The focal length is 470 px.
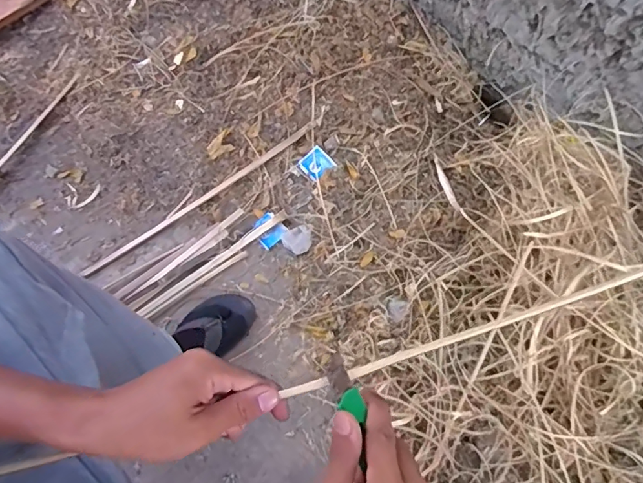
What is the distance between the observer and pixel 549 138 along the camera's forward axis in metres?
0.79

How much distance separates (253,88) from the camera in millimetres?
1033

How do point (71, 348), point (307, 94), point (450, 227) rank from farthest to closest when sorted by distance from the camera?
point (307, 94) → point (450, 227) → point (71, 348)

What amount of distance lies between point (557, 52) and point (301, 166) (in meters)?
0.53

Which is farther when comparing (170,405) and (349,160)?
(349,160)

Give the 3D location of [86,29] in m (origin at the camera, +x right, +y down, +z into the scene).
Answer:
(-0.564, -0.510, 1.121)

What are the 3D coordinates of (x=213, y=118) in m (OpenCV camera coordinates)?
(-0.236, -0.269, 1.023)

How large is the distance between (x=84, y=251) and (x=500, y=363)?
81.2 centimetres

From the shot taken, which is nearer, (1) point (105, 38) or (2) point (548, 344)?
(2) point (548, 344)

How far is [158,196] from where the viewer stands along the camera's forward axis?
0.99 m

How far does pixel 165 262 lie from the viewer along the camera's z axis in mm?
916

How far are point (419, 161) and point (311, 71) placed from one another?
31.8 centimetres

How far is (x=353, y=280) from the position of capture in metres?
0.89

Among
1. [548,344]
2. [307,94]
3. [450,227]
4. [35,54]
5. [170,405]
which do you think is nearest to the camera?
[170,405]

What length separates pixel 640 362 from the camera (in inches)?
28.58

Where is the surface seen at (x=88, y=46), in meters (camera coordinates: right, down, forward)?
(-0.553, -0.463, 1.106)

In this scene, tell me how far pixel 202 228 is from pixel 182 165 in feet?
0.51

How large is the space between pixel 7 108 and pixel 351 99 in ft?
2.62

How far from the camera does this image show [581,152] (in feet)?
2.73

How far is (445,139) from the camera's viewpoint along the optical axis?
3.154 ft

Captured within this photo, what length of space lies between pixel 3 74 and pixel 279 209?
762mm

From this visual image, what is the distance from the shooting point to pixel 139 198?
98.4cm

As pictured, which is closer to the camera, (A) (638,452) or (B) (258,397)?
(B) (258,397)
